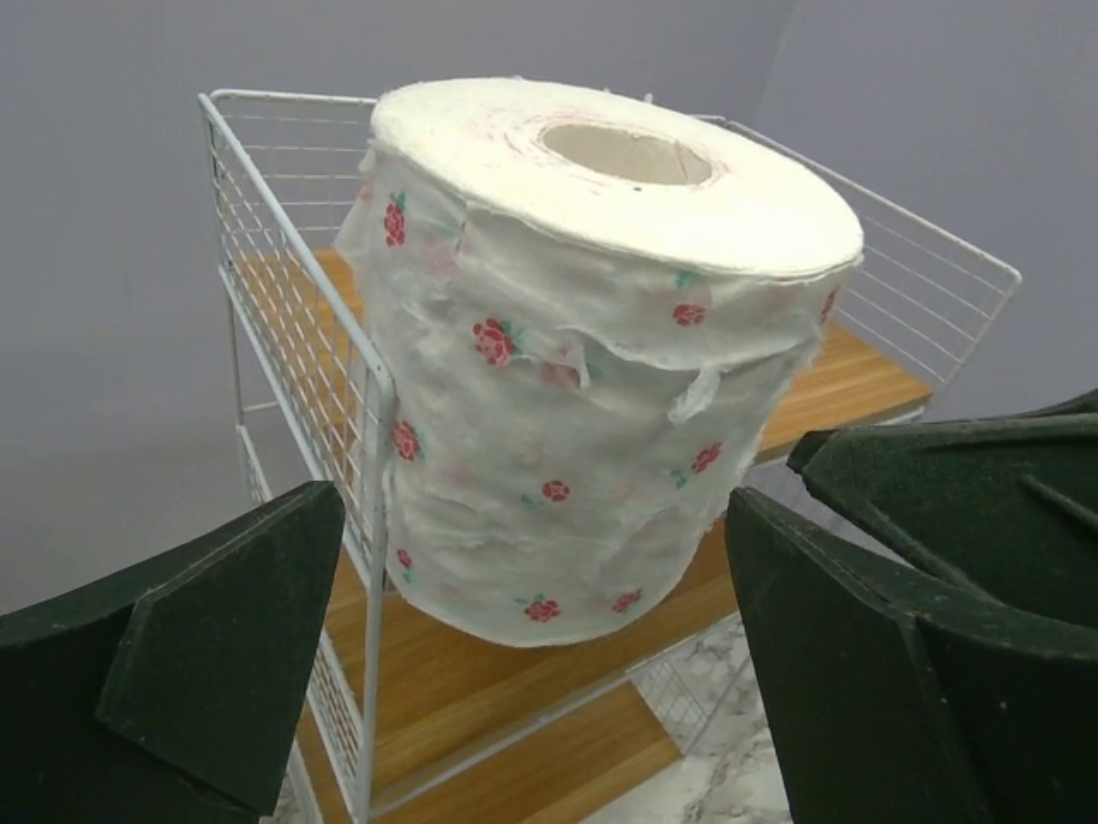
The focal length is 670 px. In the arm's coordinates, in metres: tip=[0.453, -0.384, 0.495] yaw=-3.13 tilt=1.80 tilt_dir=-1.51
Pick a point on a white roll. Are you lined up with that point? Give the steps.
White roll: at (601, 278)
Spot straight below the gripper: (524, 504)
Offset right in the picture ≈ 0.002 m
Offset up in the picture ≈ -0.001 m
Picture right, in the arm's axes = (cos(yaw), sin(yaw)) = (cos(-3.13), sin(-3.13)) = (-1.000, -0.012)
Picture up, in the arm's axes = (-sin(yaw), cos(yaw)) = (0.012, -1.000)
Move = offset right × picture right + offset up × picture up = 0.002 × (-1.000, -0.012) + (-0.001) × (0.012, -1.000) = (-0.002, 0.001) m
New position = tip + move = (0.453, -0.384) + (-0.002, 0.001) = (0.451, -0.383) m
Distance to move = √((-0.002)² + 0.001²) = 0.002 m
Lined up (within 0.02 m)? 0.002 < 0.02, so yes
